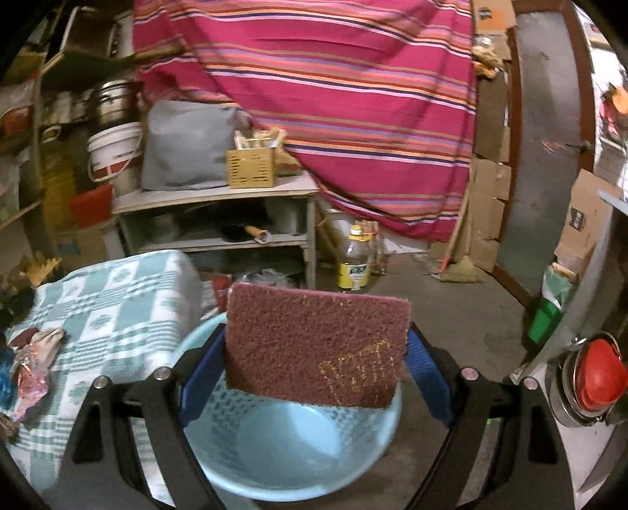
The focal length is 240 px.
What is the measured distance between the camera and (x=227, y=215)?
3.296ft

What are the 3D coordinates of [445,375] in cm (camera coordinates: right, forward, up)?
(4.4, 6.7, -4.0)

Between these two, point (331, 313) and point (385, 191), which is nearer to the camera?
point (331, 313)

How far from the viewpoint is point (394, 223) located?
4.183 feet

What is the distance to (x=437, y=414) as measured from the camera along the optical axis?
6.2 cm

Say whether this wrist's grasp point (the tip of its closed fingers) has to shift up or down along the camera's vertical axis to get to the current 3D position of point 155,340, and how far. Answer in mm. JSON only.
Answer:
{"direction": "down", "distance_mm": 79}

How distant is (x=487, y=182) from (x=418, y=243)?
619 millimetres

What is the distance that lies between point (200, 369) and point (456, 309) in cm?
125.3

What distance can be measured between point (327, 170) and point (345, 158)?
101 millimetres

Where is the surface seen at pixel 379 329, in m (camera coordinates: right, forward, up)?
(0.028, 0.099, -0.031)

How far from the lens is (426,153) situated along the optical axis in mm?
1086

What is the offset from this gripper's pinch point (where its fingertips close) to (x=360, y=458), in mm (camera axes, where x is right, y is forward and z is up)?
(42, 38, -154)

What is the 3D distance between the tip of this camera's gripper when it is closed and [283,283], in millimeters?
878

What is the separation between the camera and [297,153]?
3.302ft

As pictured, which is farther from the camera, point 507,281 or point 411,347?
point 507,281

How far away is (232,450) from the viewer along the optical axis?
279mm

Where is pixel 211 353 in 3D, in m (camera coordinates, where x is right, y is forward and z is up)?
(-0.042, 0.085, -0.038)

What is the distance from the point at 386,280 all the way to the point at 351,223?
368 millimetres

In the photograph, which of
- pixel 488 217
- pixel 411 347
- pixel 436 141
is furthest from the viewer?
pixel 488 217

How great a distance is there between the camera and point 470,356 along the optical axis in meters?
0.791

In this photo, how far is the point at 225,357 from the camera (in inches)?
3.93

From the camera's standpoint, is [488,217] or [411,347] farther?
[488,217]

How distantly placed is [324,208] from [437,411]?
115.7cm

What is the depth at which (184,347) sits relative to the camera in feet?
0.783

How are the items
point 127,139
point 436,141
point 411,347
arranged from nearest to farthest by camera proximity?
point 411,347, point 127,139, point 436,141

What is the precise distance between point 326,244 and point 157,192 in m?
0.808

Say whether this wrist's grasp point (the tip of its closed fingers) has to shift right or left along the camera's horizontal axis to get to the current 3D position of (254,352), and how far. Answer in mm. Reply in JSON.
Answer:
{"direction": "left", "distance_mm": 28}
